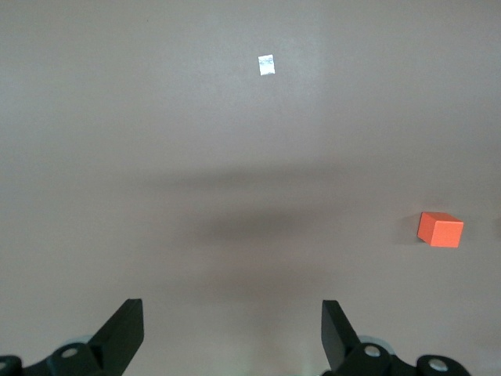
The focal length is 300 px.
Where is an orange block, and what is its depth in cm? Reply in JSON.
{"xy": [440, 229], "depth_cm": 52.4}
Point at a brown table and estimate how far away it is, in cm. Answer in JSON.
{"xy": [235, 157], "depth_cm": 54.0}
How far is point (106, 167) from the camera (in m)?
0.544
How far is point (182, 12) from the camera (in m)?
0.482
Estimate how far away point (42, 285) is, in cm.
60.2
